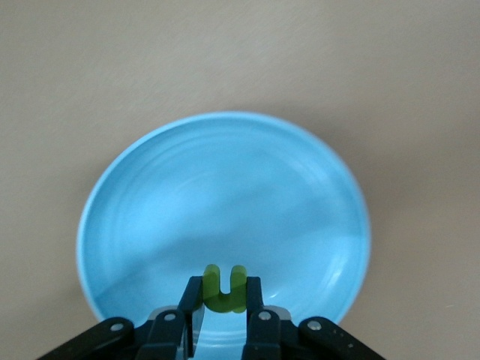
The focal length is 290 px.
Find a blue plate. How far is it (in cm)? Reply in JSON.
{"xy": [223, 189], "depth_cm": 20.6}
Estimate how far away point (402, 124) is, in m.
0.214
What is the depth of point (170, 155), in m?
0.192
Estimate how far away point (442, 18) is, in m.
0.199
